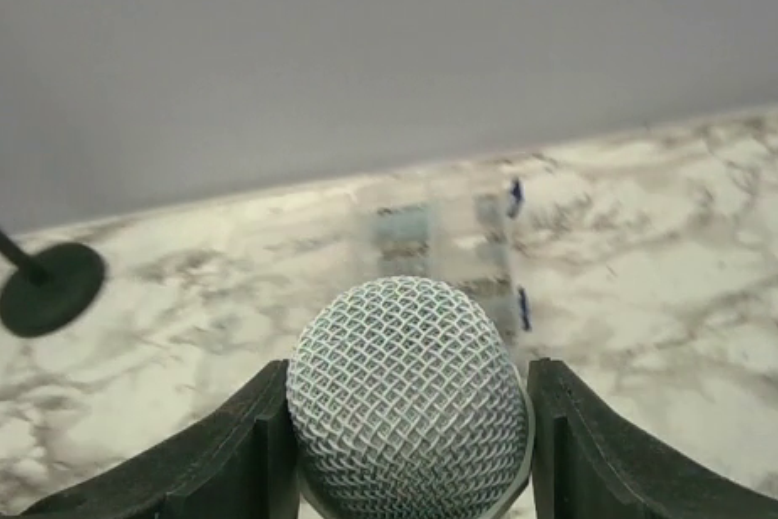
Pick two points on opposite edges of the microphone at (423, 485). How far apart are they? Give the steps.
Actual span ≈ 3.9 cm
Opposite edges: (312, 504), (529, 467)
Apparent span = sqrt((529 - 312)^2 + (504 - 467)^2) = 220 px
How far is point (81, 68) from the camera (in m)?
0.575
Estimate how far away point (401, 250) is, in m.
0.597
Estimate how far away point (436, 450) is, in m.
0.105
